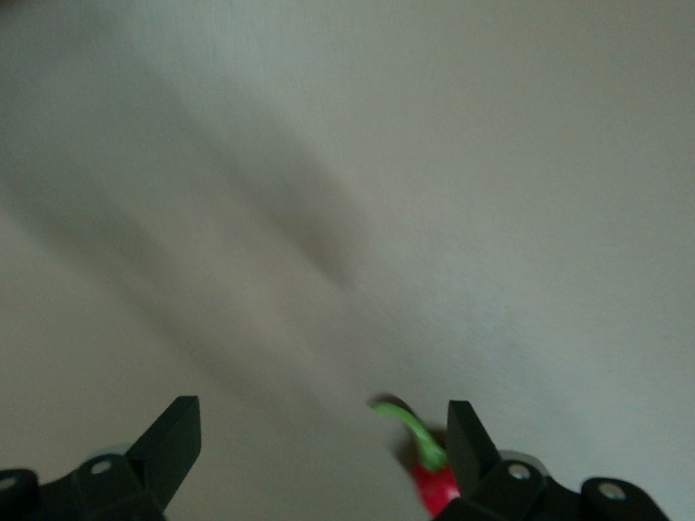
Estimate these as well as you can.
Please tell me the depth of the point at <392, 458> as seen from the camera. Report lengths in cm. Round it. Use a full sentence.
The distance between the lens and the point at <392, 458> is 26 centimetres.
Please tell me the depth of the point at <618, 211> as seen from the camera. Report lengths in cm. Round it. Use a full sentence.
The distance between the lens and the point at <618, 211> is 23 centimetres.
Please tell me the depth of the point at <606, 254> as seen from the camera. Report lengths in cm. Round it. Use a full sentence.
The distance between the lens and the point at <606, 254> is 24 centimetres.
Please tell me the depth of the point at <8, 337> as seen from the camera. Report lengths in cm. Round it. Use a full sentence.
The distance between the lens and the point at <8, 337> is 22 centimetres.
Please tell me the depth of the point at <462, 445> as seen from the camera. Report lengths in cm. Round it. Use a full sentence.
The distance between the lens and the point at <462, 445> is 13 centimetres.
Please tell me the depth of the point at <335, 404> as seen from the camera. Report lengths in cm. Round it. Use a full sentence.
The distance between the lens and the point at <335, 404> is 25 centimetres.
